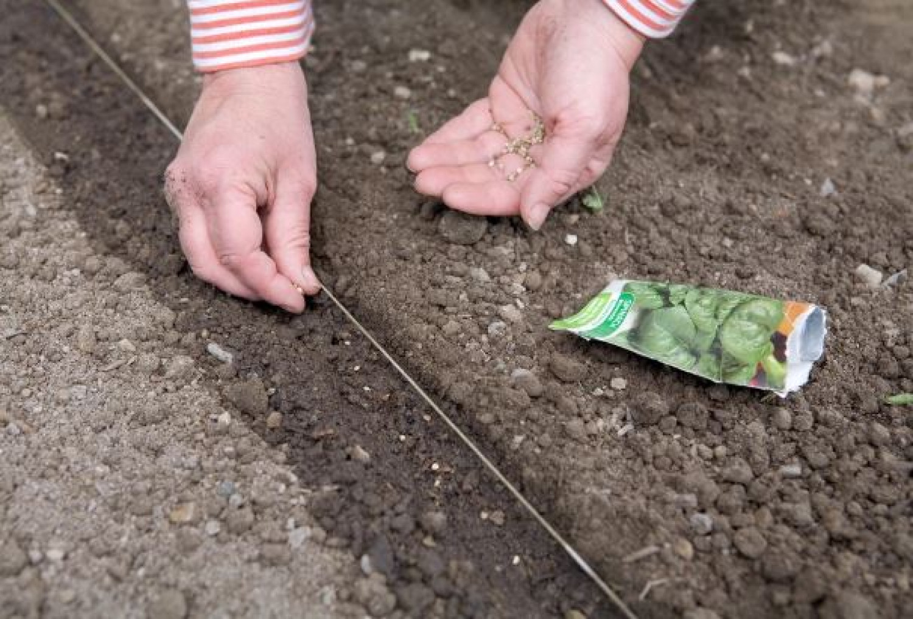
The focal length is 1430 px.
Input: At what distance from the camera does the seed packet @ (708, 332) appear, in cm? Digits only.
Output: 75.7
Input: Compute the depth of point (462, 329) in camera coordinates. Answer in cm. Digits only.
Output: 78.2
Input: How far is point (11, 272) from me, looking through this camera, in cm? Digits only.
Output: 81.0
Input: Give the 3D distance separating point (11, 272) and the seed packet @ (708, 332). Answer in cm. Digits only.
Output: 39.1
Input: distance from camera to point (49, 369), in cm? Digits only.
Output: 76.0
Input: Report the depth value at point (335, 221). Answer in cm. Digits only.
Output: 83.8
